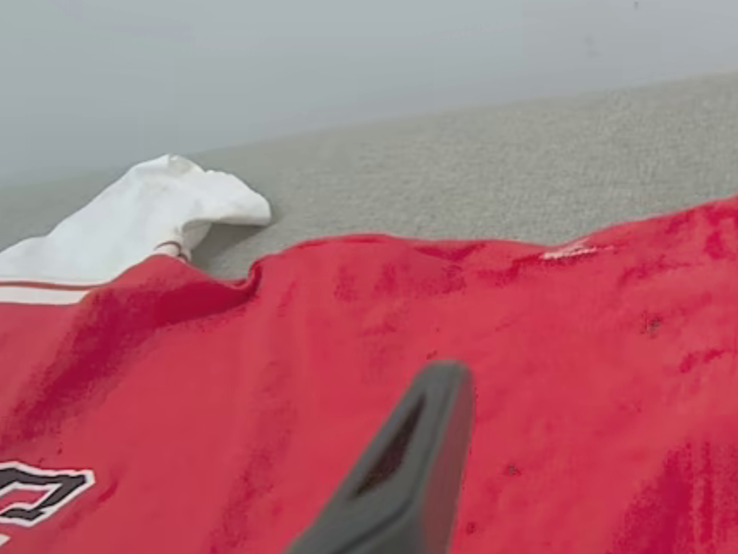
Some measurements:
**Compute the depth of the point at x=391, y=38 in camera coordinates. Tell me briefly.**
The z-distance from the camera to the point at x=391, y=38 is 0.643 metres.

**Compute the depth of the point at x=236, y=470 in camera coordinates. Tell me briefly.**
The z-distance from the camera to the point at x=236, y=470 is 0.265 metres.

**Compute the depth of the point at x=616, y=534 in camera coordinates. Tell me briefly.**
The z-distance from the camera to the point at x=616, y=534 is 0.185 metres.

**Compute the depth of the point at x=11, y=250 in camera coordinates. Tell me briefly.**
The z-distance from the camera to the point at x=11, y=250 is 0.473 metres.

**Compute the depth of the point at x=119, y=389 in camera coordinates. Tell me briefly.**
The z-distance from the camera to the point at x=119, y=389 is 0.335 metres.

